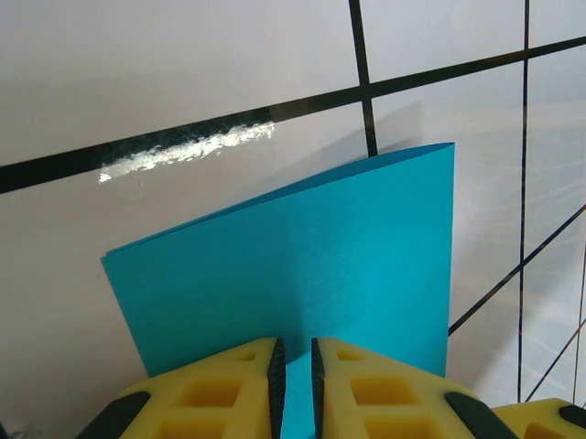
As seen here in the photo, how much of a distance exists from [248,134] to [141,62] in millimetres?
25

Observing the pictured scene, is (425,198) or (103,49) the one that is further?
(425,198)

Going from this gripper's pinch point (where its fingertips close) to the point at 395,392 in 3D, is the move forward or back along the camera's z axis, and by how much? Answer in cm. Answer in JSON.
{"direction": "back", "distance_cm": 2.4}

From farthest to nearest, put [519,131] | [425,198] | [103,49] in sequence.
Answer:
[519,131] → [425,198] → [103,49]

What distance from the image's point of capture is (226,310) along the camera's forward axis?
0.081m

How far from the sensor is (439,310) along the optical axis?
0.124 meters

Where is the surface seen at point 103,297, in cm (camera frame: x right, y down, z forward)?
(-3.5, 1.4, 6.7)

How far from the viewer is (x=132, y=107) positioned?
65 millimetres

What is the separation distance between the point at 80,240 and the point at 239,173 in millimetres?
34

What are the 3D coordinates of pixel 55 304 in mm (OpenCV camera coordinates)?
(-41, 14, 62)

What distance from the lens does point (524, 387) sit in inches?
8.46

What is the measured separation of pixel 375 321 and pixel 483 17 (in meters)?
0.112

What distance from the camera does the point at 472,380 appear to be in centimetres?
16.9

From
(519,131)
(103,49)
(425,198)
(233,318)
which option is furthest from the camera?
(519,131)

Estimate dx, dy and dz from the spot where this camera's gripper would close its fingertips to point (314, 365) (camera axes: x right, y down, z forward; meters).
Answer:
(0.004, -0.001, -0.010)

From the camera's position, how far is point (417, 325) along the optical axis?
0.394 feet

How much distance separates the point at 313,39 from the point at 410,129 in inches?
1.73

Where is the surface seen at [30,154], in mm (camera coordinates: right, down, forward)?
(-41, -11, 57)

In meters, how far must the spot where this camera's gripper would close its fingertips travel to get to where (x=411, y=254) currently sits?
0.045

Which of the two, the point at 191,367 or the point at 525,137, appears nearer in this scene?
the point at 191,367

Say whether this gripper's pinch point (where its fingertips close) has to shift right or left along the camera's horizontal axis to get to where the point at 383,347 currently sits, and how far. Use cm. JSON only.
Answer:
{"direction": "right", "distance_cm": 2.8}

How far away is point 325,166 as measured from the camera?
9.4cm

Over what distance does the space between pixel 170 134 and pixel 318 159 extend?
0.124 feet

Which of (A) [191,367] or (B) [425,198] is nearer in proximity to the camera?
(A) [191,367]

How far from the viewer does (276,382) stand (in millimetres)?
79

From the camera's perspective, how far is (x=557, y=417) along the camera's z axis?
0.379ft
